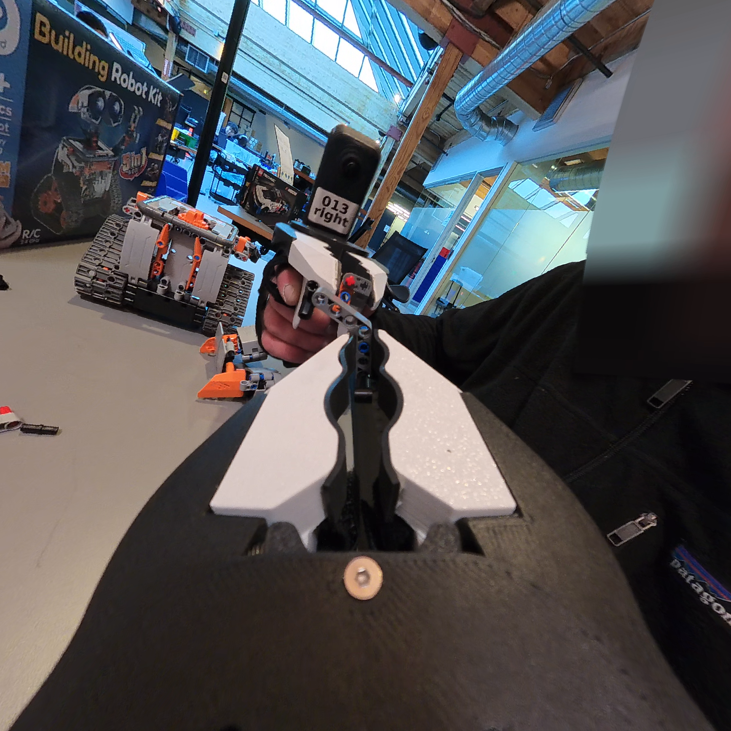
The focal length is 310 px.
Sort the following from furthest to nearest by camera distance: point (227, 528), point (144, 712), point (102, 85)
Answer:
point (102, 85) > point (227, 528) > point (144, 712)

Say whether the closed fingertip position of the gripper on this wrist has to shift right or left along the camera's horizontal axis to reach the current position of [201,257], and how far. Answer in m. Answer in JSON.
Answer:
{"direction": "left", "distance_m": 0.171}

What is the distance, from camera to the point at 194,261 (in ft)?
1.04

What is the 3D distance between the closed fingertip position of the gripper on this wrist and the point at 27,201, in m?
0.41

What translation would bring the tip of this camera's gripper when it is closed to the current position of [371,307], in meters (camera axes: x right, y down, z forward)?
(0.003, -0.016, 0.017)

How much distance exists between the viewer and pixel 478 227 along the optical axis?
4118mm

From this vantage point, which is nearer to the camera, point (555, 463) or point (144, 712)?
point (144, 712)

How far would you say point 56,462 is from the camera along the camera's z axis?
181 mm

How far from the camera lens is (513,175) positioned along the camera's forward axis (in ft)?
12.71

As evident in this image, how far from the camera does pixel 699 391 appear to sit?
9.35 inches

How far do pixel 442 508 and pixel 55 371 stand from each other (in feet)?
0.99

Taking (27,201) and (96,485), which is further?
(27,201)

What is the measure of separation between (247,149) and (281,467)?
634.6 centimetres

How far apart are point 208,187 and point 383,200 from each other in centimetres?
291.9

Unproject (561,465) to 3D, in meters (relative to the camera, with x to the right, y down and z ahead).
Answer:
(0.174, 0.089, 0.272)

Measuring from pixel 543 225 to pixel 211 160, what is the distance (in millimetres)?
4727

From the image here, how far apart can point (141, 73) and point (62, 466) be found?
470mm

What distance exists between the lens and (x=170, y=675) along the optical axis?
40 millimetres

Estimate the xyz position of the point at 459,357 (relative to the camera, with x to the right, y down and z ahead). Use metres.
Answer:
(0.136, -0.012, 0.443)

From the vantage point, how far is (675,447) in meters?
0.23

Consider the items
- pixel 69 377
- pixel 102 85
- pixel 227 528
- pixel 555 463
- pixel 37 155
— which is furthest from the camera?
pixel 102 85

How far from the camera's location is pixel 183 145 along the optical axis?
10.404 ft

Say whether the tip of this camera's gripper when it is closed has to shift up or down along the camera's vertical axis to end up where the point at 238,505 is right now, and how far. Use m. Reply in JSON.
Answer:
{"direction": "down", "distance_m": 0.045}

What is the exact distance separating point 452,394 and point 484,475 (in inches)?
1.15

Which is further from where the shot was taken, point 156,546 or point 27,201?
point 27,201

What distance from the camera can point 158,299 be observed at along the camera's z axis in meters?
0.33

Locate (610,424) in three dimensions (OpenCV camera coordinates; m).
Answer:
(0.213, 0.051, 0.266)
